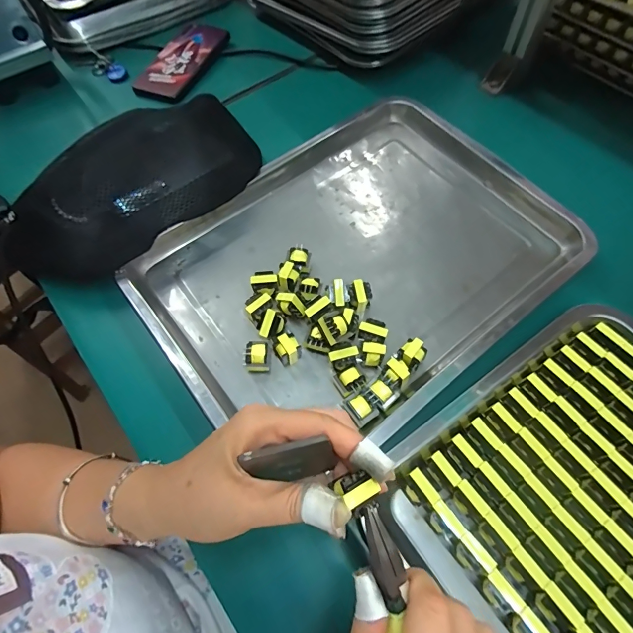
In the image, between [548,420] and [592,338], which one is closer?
[548,420]

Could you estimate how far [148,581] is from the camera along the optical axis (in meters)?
0.273

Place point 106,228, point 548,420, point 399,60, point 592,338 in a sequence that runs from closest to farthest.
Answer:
point 548,420, point 592,338, point 106,228, point 399,60

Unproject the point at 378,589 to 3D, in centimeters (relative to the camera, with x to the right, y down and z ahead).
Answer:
(3.1, 13.5, 19.4)

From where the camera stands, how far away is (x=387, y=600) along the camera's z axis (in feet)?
0.628

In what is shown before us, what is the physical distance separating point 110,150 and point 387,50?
35.9 centimetres

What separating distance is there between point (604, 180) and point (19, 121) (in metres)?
0.830

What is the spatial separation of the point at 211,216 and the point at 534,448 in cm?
34.7

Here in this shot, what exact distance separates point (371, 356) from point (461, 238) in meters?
0.172

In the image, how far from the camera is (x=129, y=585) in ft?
0.844

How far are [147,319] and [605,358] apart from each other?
38.4cm

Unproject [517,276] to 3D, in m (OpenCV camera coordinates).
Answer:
(0.196, -0.038, 0.381)

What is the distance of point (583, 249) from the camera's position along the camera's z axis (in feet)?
1.222

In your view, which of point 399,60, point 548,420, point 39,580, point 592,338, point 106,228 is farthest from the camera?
point 399,60

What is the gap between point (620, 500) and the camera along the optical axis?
0.269 meters

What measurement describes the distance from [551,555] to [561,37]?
24.29 inches

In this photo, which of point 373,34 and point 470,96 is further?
point 470,96

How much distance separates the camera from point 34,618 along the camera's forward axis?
0.204 meters

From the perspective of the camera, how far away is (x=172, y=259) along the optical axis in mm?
397

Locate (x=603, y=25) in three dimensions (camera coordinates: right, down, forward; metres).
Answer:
(0.346, -0.352, 0.472)

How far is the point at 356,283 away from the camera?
357 millimetres

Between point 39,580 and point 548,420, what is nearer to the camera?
point 39,580

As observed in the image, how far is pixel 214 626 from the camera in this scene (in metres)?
0.305
